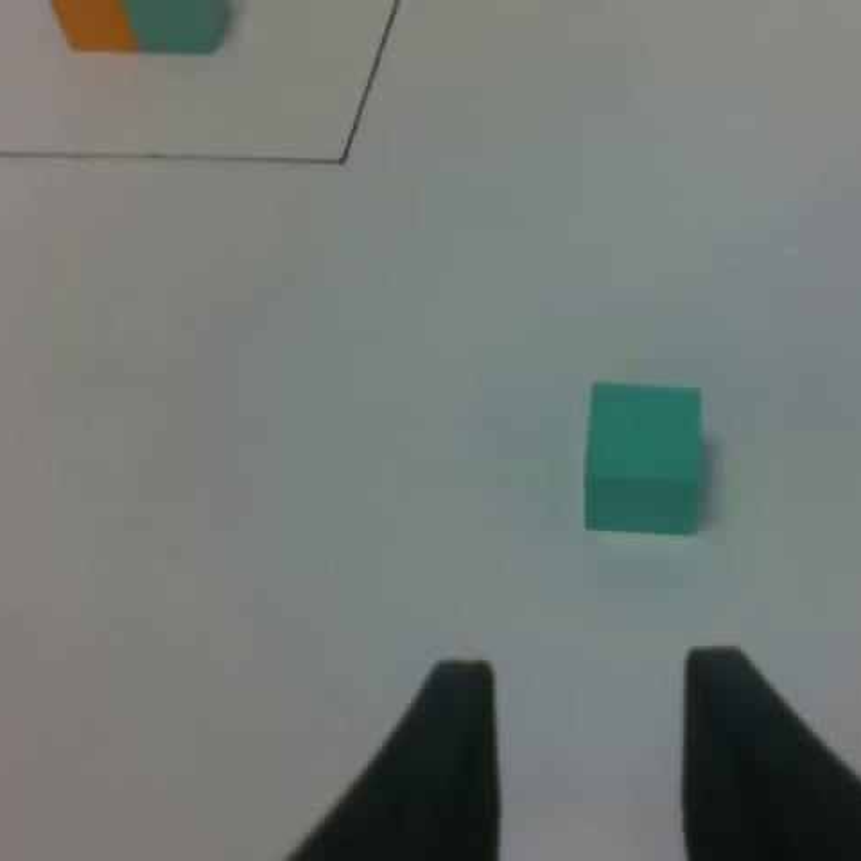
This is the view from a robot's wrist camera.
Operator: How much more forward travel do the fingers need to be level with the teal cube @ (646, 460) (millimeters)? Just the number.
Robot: 246
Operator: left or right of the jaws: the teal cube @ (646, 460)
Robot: right
